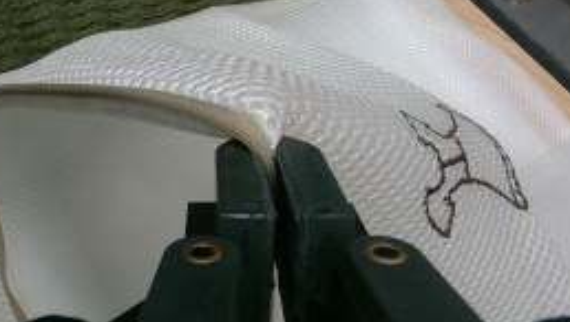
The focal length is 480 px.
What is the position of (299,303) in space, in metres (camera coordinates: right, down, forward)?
(0.002, 0.023, 0.080)

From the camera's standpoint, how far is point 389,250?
75 mm

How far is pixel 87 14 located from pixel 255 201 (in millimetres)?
227

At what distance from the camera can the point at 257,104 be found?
12.5 centimetres

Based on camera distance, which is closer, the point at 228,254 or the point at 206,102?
the point at 228,254

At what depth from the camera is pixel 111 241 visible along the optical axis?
0.654ft

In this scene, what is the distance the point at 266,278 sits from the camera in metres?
0.080

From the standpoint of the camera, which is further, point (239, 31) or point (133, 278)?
point (239, 31)

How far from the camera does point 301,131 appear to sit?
144mm

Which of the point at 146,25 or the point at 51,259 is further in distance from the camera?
the point at 146,25

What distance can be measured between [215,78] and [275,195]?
5.7 centimetres

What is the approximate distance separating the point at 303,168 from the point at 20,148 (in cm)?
15.4

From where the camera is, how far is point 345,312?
75mm

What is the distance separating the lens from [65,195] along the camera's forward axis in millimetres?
198

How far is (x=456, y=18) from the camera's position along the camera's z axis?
372 mm

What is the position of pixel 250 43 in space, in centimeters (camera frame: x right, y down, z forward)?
(-1.9, -6.6, 26.4)

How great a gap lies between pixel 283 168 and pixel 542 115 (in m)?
0.290
